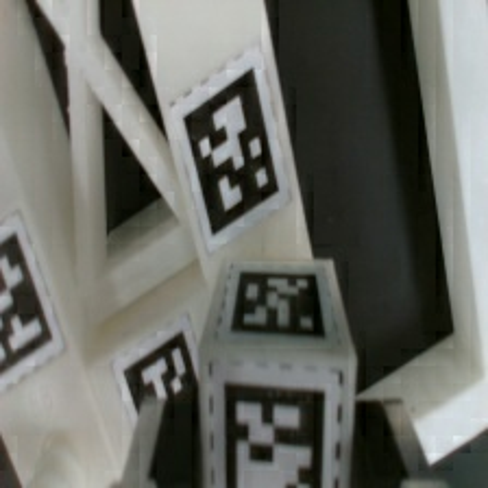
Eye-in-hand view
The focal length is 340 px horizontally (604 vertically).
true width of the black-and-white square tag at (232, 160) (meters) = 0.037
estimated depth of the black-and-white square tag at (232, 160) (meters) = 0.136
